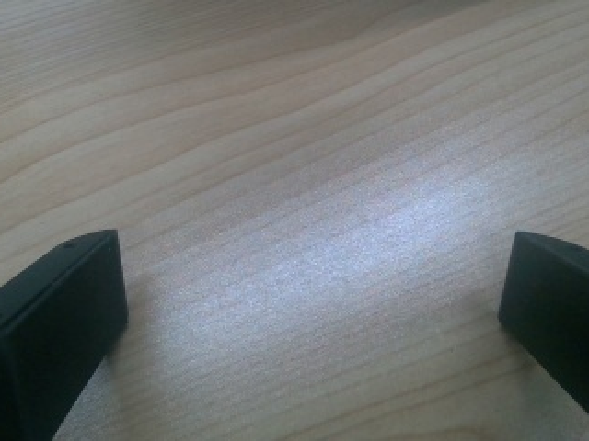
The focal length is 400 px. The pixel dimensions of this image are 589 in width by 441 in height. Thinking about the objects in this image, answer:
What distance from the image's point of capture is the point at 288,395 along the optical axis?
0.117 metres

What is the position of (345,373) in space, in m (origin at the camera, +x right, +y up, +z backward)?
(0.015, -0.046, -0.120)

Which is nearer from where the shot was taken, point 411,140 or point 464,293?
point 464,293

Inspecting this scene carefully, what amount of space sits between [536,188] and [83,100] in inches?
7.23

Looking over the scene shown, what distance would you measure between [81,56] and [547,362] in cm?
20.5

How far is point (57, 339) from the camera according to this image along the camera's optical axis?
0.071m

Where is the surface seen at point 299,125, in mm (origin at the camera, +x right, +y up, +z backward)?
(2, 38, -162)

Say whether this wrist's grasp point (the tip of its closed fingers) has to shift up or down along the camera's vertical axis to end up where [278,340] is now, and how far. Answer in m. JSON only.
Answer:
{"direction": "down", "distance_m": 0.029}

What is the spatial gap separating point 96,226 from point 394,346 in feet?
0.354

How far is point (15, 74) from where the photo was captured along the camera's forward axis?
17.1 centimetres

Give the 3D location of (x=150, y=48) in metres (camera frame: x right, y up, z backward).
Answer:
(-0.067, 0.079, -0.181)

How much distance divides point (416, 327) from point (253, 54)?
13.4cm

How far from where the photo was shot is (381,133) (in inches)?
6.35

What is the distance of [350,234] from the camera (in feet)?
0.460

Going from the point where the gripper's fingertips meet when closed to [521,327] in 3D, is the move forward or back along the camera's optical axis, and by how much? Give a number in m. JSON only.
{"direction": "back", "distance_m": 0.026}

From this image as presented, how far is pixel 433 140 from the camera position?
160 millimetres

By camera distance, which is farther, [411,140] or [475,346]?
[411,140]

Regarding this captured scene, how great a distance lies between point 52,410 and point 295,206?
0.313 feet

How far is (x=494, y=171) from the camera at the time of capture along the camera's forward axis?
15.4cm

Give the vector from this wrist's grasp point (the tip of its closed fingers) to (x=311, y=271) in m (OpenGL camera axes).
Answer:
(0.001, -0.009, -0.020)

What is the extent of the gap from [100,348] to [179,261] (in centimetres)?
5.2

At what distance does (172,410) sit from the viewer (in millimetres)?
114

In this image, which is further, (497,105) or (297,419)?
(497,105)

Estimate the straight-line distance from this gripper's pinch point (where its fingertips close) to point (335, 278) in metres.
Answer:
0.024

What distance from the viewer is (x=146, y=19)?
19.1 cm
